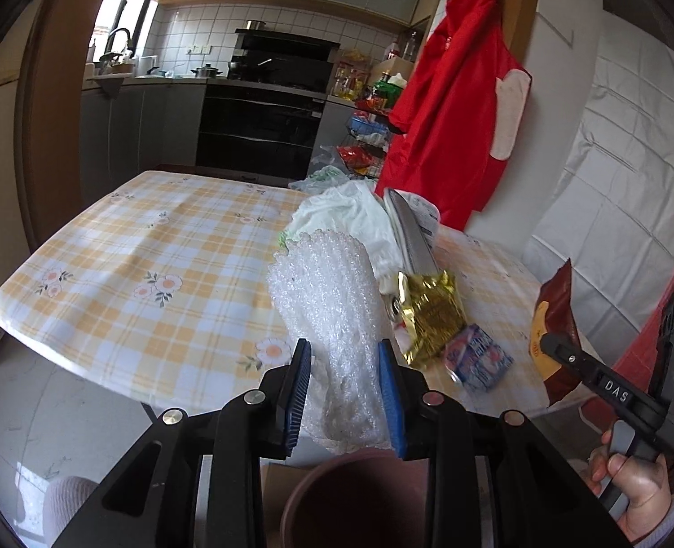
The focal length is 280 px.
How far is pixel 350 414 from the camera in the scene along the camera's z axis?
4.24 inches

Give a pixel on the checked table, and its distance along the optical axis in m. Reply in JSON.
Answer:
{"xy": [141, 282], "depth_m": 0.304}

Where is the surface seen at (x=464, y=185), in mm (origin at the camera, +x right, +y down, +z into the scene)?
(356, -249, 692)

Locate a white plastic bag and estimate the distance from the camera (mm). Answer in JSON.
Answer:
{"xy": [349, 219], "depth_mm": 370}

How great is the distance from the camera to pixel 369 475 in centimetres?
35.0

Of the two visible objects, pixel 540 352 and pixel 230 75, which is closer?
pixel 540 352

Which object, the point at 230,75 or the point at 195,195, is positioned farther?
the point at 230,75

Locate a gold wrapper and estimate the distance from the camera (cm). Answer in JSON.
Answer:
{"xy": [429, 318], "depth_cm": 32.3}

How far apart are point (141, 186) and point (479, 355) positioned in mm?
777

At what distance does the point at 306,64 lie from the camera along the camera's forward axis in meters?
1.840

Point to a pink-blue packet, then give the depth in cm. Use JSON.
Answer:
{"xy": [479, 358], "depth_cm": 33.0}

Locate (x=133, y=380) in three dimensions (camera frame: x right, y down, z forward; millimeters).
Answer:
(-200, 104, 202)

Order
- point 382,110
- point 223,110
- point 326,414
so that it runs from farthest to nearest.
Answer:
point 223,110, point 382,110, point 326,414

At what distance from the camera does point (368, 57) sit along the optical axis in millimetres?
1867

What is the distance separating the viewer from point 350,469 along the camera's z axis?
12.77 inches

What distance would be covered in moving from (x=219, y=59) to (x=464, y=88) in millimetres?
2347

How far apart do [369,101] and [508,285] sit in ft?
3.797

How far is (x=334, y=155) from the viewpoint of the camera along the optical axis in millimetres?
1548

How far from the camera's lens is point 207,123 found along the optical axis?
168.6cm

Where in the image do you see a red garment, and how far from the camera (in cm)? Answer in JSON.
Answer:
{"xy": [456, 111], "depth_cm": 58.3}

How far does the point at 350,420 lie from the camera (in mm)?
106

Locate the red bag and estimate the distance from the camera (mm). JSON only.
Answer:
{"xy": [555, 322], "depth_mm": 194}

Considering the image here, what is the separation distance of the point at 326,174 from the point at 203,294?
122.4 cm
